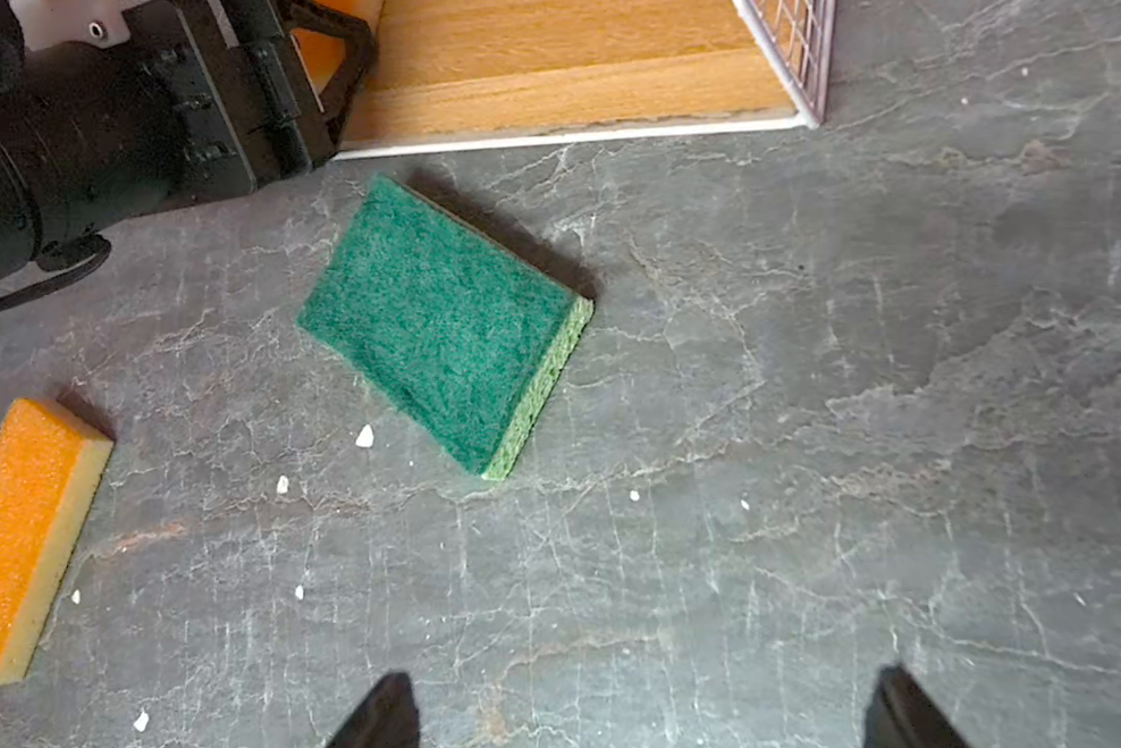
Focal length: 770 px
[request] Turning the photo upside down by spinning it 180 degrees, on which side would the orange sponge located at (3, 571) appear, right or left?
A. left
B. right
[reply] B
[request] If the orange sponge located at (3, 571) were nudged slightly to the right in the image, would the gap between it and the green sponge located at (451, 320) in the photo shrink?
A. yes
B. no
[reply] A
